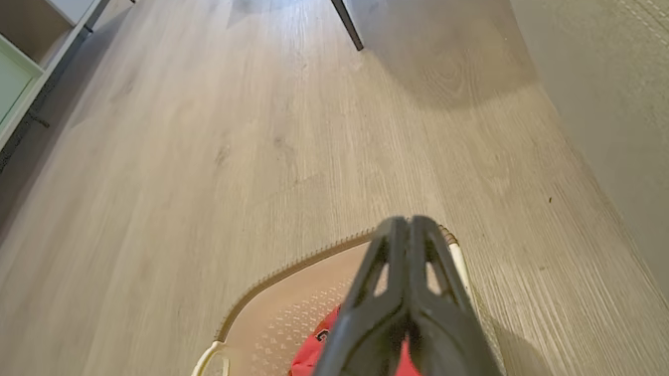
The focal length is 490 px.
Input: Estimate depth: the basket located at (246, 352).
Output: ~0.583 metres
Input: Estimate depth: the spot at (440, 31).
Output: ~0.963 metres
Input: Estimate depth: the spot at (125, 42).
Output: ~2.344 metres
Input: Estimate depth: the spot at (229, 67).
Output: ~1.483 metres
